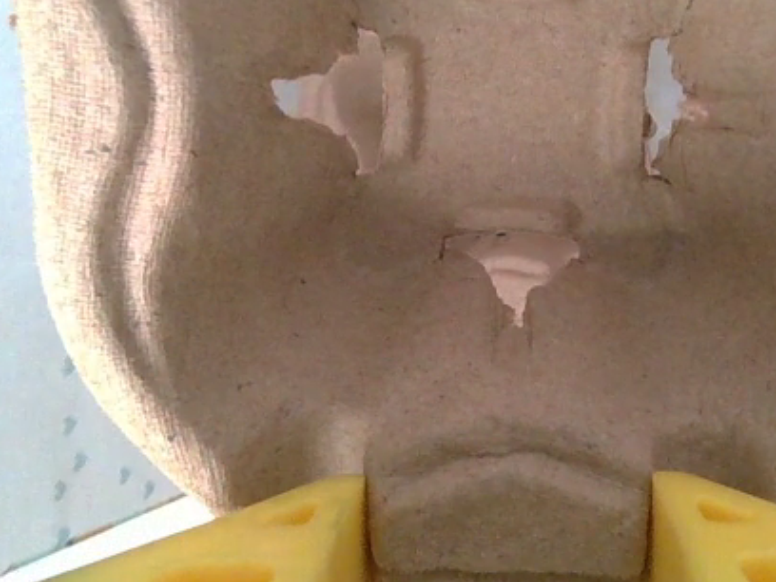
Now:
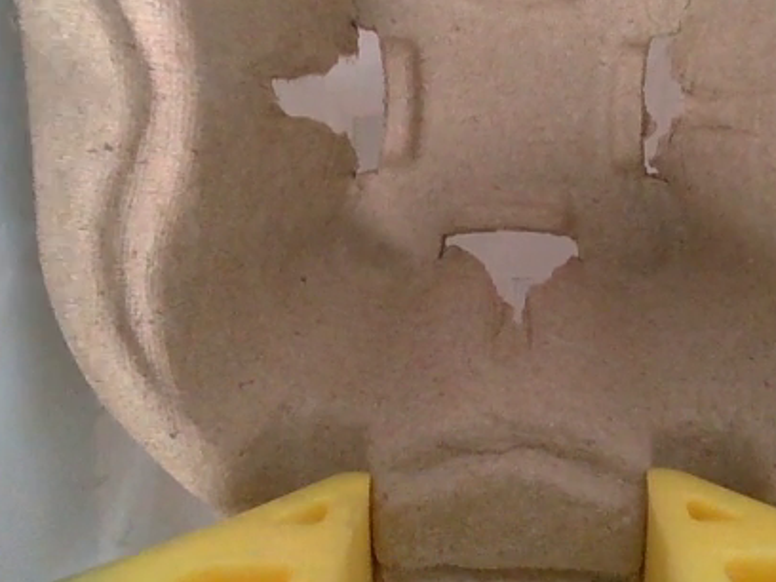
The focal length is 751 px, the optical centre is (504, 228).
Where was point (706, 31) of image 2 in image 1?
moved
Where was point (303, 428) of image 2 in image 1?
moved
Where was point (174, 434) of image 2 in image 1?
moved
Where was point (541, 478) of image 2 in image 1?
moved
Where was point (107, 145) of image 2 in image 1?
moved
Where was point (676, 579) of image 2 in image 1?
on the gripper
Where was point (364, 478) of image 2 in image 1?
moved
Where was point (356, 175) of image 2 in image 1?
moved
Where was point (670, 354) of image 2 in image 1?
moved
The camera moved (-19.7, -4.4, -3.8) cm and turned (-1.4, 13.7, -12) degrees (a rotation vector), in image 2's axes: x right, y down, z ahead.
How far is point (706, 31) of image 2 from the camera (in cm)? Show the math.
Match in image 1: it moved, so can't triangulate
Estimated depth: about 10.5 cm
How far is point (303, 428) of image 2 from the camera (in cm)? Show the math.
Match in image 1: it moved, so can't triangulate
Estimated depth: about 9.0 cm
